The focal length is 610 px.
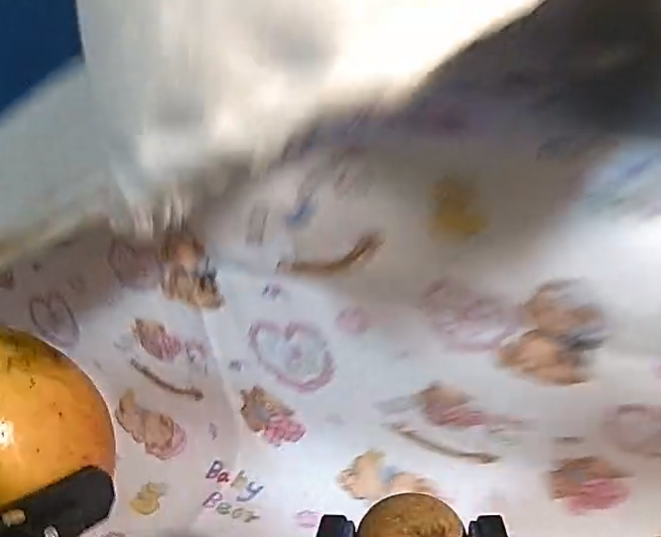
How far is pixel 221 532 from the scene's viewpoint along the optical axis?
0.233 m

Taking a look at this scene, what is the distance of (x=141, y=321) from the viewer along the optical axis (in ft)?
0.834

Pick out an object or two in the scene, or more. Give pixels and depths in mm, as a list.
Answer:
- bear-patterned cloth (234, 489): 254 mm

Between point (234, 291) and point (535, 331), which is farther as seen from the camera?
point (234, 291)

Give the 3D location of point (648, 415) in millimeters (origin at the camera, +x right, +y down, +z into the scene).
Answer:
(97, 43, 164)

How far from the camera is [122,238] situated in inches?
9.07

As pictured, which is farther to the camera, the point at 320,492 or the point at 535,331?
the point at 320,492

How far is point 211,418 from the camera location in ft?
0.889

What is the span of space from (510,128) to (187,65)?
0.120 meters

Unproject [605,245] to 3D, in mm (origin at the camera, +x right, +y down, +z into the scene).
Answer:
(70, -8, 146)

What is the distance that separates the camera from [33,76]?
0.506ft

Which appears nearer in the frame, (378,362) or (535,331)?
(535,331)

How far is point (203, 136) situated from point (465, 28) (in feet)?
0.121

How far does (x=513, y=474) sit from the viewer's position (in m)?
0.212

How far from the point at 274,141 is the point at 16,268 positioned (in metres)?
0.249

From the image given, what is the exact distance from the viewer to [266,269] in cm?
20.6

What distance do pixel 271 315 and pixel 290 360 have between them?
2.0cm

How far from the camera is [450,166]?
0.542 feet
